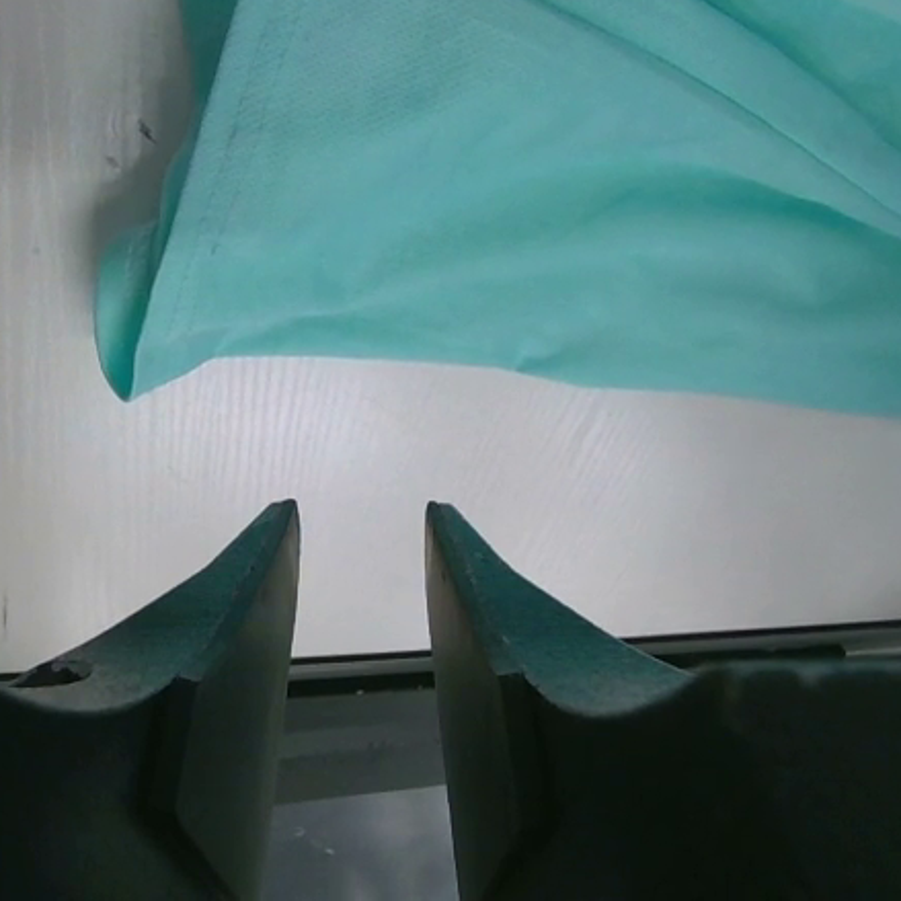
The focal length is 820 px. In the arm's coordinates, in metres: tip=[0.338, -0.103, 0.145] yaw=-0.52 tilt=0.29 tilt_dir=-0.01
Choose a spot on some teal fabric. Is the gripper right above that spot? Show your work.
Teal fabric: pixel (702, 152)
Where the gripper would land: (266, 255)
Gap right in the image: about 0.128 m
Gap up in the image: about 0.014 m
Image right, in the arm's axes = (cos(yaw), sin(yaw)) = (cos(-0.52), sin(-0.52)) = (0.868, -0.497)
Image up, in the arm's axes = (-sin(yaw), cos(yaw)) = (0.497, 0.868)
Move = gap right * image right + gap up * image up = 0.128 * (0.868, -0.497) + 0.014 * (0.497, 0.868) = (0.118, -0.051) m
Goal = tip + move = (0.338, -0.103) + (0.118, -0.051) = (0.456, -0.154) m
Distance to move = sqrt(0.118^2 + (-0.051)^2) = 0.129 m
Lined up (within 0.02 m)? 0.129 >= 0.02, so no
